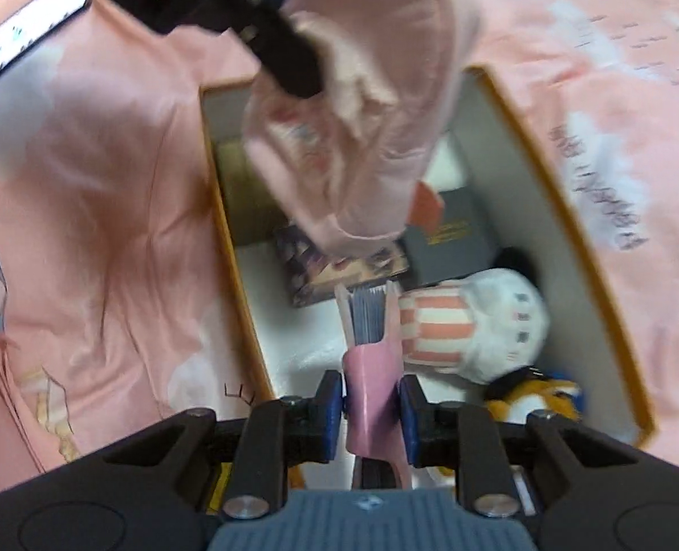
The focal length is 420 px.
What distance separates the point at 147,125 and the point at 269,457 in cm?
29.6

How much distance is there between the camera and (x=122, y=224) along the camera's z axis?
29.1 cm

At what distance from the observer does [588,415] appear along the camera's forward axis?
0.835 ft

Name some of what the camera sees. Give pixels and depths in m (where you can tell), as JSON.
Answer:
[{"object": "raccoon plush", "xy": [540, 394], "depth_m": 0.251}, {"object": "pink card case", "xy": [371, 371], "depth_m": 0.131}, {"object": "phone", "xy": [15, 41]}, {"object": "striped plush", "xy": [470, 326], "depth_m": 0.262}, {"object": "box", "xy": [556, 198], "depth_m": 0.255}]

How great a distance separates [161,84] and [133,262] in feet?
0.480

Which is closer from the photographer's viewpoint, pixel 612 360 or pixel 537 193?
pixel 612 360

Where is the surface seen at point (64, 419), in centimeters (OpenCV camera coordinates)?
(-19.1, 9.6, 23.9)

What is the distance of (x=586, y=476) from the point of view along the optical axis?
0.056 metres

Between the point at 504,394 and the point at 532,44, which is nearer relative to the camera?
the point at 504,394

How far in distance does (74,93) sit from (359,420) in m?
0.305

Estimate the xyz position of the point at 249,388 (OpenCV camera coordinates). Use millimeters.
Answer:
(-63, 78, 288)

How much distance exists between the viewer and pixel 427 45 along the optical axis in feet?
0.378

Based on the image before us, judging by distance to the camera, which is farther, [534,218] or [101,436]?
[534,218]

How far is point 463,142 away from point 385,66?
233 mm

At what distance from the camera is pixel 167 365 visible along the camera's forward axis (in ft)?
0.935

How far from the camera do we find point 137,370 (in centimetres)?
27.6

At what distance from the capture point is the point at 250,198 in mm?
274

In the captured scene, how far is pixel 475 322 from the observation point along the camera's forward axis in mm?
263
